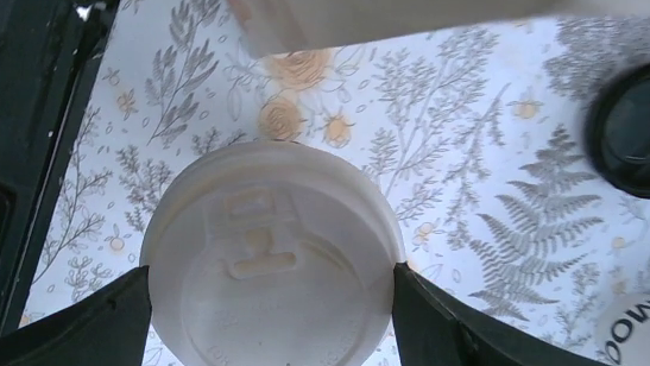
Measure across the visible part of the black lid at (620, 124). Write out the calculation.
Actual size ≈ 7.4 cm
Edge pixels: (620, 79), (620, 188)
Size in pixels = 188 - 79 = 109 px
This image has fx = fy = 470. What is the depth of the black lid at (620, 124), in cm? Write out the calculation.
Distance from the camera = focal length * actual size / size in pixels = 470 * 7.4 / 109 = 31.9 cm
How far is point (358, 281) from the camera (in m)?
0.144
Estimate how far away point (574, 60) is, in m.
0.310
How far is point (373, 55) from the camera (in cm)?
29.6
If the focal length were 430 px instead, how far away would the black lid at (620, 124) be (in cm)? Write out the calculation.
Distance from the camera = focal length * actual size / size in pixels = 430 * 7.4 / 109 = 29.2 cm
